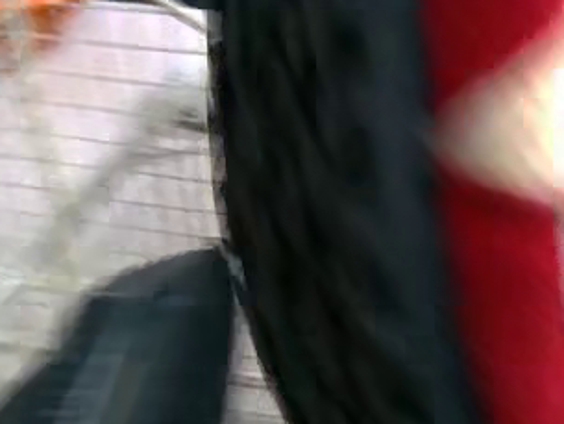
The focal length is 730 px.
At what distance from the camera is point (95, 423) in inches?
2.49

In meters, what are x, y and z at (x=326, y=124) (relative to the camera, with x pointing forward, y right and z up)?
(0.068, 0.004, 0.008)

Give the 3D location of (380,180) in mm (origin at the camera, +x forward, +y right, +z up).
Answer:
(64, 9, 3)

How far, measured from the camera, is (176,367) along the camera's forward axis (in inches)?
2.89

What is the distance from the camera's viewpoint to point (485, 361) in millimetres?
63

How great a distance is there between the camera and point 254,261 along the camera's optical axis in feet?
0.30

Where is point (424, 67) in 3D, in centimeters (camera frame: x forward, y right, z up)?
(6.3, 1.3, 1.3)

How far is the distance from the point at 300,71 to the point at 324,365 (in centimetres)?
3.2

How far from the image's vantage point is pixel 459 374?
0.211ft

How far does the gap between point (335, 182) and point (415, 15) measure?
1.7 centimetres

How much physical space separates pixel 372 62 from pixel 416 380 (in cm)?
2.9

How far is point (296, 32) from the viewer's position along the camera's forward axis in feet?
0.23

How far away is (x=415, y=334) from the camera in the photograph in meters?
0.07

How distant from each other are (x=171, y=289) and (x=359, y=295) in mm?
24

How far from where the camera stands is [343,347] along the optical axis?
0.241ft

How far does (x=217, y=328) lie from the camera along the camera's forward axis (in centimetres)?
8.7

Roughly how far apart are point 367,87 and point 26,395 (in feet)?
0.13

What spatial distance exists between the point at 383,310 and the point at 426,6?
28 millimetres
